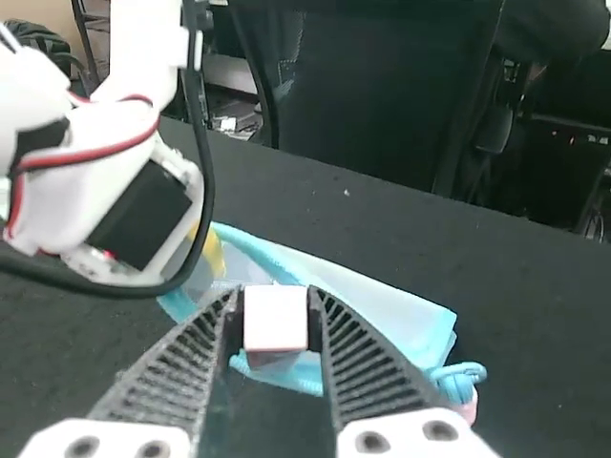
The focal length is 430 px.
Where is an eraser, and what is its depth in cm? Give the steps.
Location: (276, 326)
Opposite edges: (275, 284), (275, 352)
Size in pixels = 352 - 284 = 68 px
Real size ≈ 1.9 cm
Depth = focal length · real size / size in pixels = 430 · 1.9 / 68 = 12.0 cm
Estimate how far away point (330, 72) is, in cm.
73.1
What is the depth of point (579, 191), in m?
1.42
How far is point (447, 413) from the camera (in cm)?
7.9
